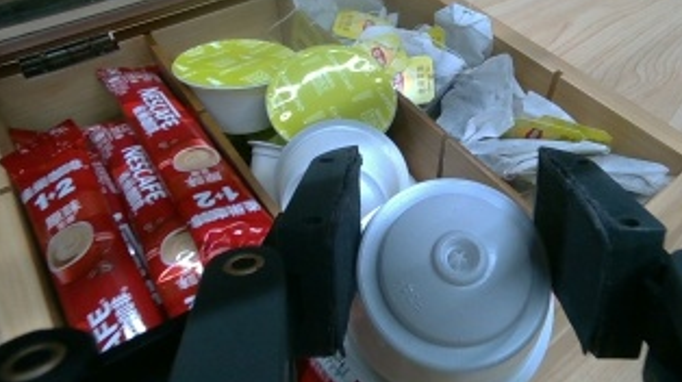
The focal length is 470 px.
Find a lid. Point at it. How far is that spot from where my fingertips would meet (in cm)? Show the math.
Where the fingertips would meet: at (442, 190), depth ≈ 11.4 cm
Lid: at (450, 261), depth ≈ 8.0 cm
Forward = object depth - fingertip depth = 8.0 - 11.4 = -3.4 cm
Right of the fingertips ≈ -0.1 cm
Down from the fingertips ≈ 1.0 cm
Straight-line distance = √(forward² + right² + down²) = √((-3.4)² + (-0.1)² + 1.0²) = 3.5 cm
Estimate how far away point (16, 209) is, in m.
0.15
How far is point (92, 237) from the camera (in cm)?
14.2
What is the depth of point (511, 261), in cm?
8.3
